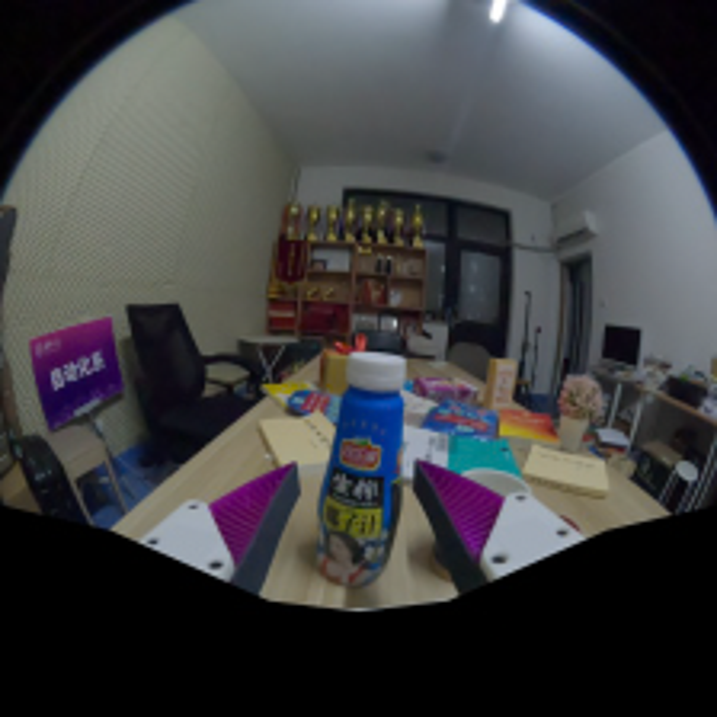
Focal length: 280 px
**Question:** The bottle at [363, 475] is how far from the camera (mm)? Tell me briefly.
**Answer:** The bottle at [363, 475] lies at roughly 177 mm from the camera.

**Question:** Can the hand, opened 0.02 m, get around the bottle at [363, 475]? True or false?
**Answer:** false

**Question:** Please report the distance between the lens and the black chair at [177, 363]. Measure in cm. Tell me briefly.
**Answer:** The estimated depth of the black chair at [177, 363] from the camera is 126.4 cm.

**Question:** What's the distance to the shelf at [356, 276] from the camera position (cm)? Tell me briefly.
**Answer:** The camera is separated from the shelf at [356, 276] by 311.9 cm.

